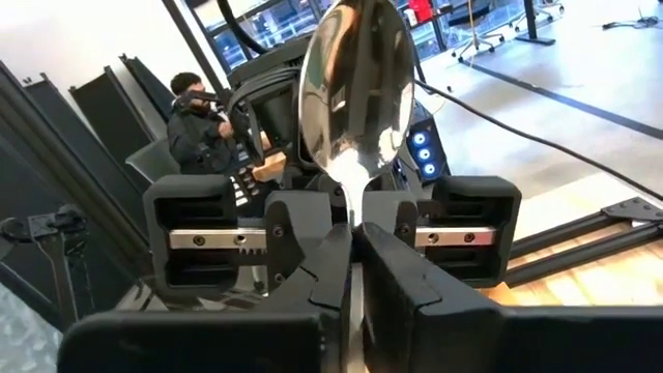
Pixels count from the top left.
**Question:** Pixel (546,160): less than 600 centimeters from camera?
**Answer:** Yes.

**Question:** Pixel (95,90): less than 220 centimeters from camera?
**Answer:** No.

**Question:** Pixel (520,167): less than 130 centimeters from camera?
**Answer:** No.

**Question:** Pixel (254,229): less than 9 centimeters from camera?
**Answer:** No.

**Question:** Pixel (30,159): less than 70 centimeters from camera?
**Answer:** Yes.

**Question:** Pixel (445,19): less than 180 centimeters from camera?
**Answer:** No.

